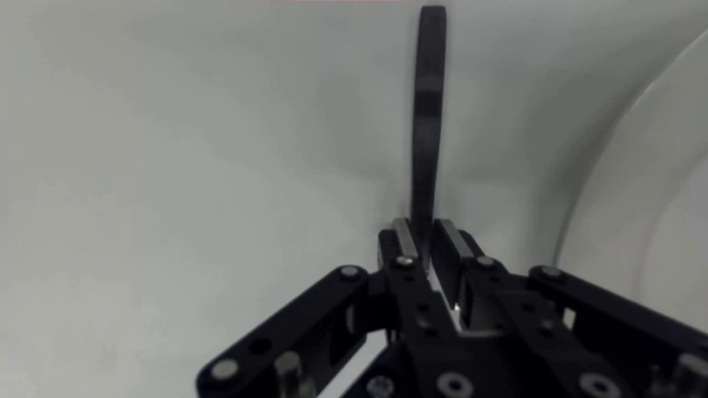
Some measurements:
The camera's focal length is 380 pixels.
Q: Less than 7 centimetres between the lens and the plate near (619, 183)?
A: nope
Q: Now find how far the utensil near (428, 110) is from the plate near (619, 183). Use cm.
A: about 7.4 centimetres
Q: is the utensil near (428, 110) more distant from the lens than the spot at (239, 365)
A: yep
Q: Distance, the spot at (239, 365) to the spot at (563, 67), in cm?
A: about 15.6 centimetres
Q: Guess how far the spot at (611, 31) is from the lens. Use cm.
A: about 14.7 centimetres
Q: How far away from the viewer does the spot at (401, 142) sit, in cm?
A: about 16.0 centimetres
